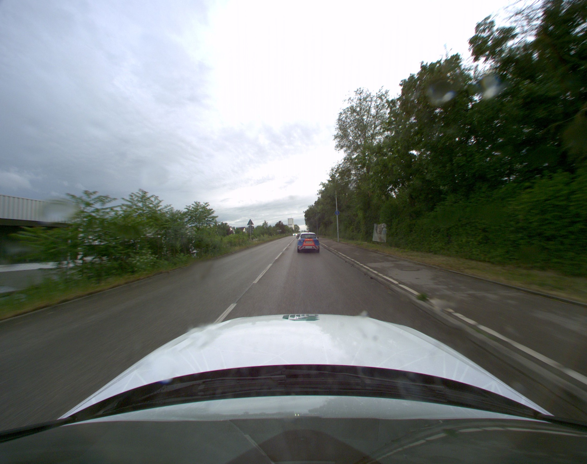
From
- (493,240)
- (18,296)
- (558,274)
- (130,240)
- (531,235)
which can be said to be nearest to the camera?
(18,296)

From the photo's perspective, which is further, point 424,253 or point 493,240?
point 424,253

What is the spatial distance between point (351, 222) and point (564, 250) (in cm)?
2666

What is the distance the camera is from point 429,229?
37.2ft

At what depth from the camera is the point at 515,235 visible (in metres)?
6.73

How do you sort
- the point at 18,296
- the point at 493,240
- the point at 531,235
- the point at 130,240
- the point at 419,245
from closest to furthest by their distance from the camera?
the point at 18,296 → the point at 531,235 → the point at 493,240 → the point at 130,240 → the point at 419,245

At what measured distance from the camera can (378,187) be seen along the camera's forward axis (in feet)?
45.5

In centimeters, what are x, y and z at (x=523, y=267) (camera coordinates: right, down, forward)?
(670, 107, 651)

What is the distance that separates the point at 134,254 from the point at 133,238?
122 centimetres

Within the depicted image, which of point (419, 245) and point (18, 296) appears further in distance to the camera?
point (419, 245)

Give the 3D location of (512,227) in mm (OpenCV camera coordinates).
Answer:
(6631, -96, 6773)

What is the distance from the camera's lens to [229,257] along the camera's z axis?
14.5m

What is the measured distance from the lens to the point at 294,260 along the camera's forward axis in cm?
1203

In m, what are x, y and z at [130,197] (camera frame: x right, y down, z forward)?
(-7.18, -1.42, 9.43)

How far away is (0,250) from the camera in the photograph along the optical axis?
14.2 m

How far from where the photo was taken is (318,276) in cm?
752

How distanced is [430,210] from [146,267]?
13530 millimetres

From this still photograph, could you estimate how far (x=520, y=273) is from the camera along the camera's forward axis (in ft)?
19.5

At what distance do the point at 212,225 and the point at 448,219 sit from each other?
13878 millimetres

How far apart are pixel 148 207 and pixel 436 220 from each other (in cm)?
1342

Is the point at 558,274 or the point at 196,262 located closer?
the point at 558,274

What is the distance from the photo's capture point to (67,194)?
6621 mm

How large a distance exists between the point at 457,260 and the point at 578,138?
5555 millimetres
